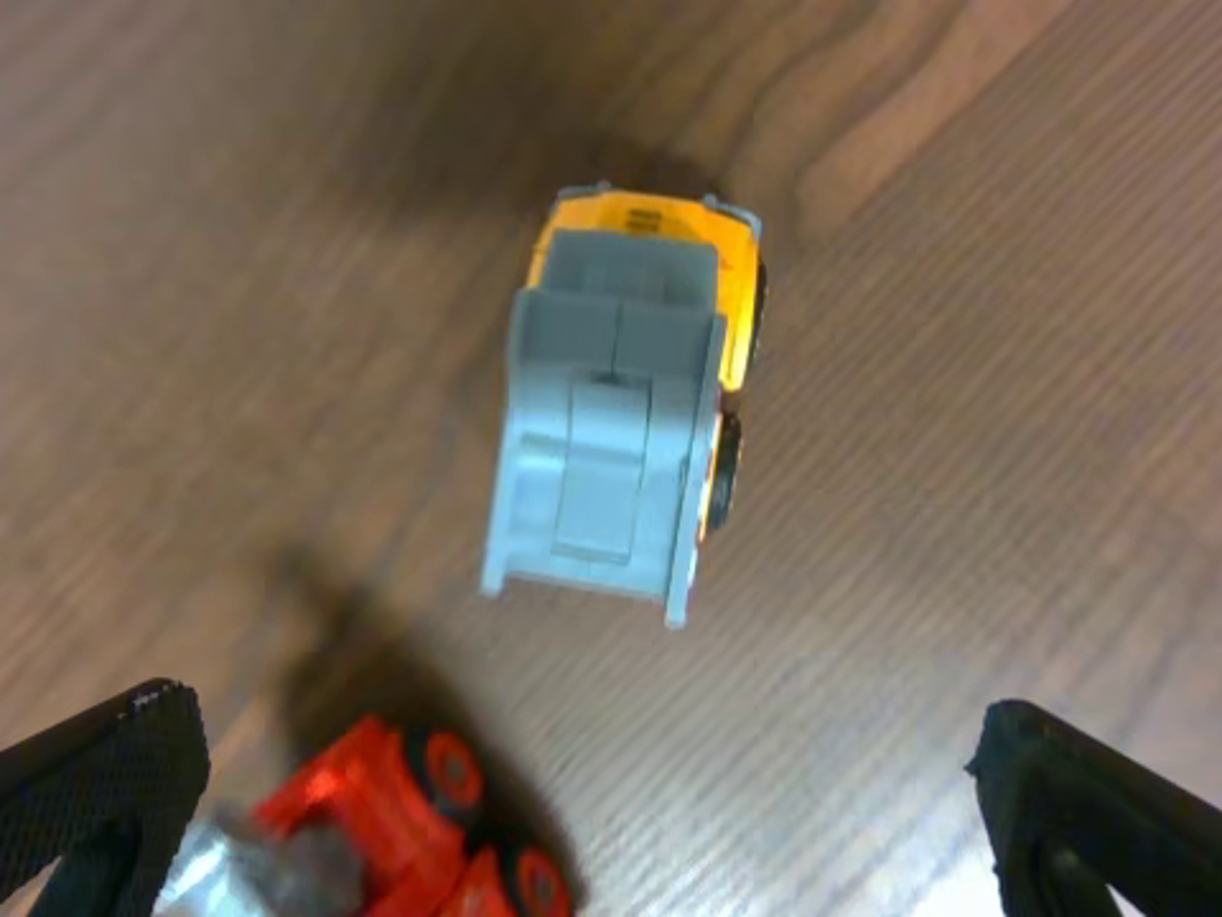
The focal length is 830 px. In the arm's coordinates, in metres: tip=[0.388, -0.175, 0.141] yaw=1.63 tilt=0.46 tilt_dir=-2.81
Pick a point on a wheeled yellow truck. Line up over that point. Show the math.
Wheeled yellow truck: at (630, 383)
Spot straight below the gripper: (651, 581)
Gap right in the picture: about -0.001 m
Gap up in the picture: about 0.051 m
Picture right, in the arm's axes = (cos(yaw), sin(yaw)) = (cos(1.63), sin(1.63)) = (-0.059, 0.998)
Picture up, in the arm's axes = (-sin(yaw), cos(yaw)) = (-0.998, -0.059)
Move = gap right * picture right + gap up * picture up = -0.001 * (-0.059, 0.998) + 0.051 * (-0.998, -0.059) = (-0.051, -0.004) m
Goal = tip + move = (0.388, -0.175) + (-0.051, -0.004) = (0.337, -0.179) m
Distance to move = sqrt((-0.051)^2 + (-0.004)^2) = 0.051 m
Lined up before the move (within 0.02 m)? 0.051 >= 0.02, so no
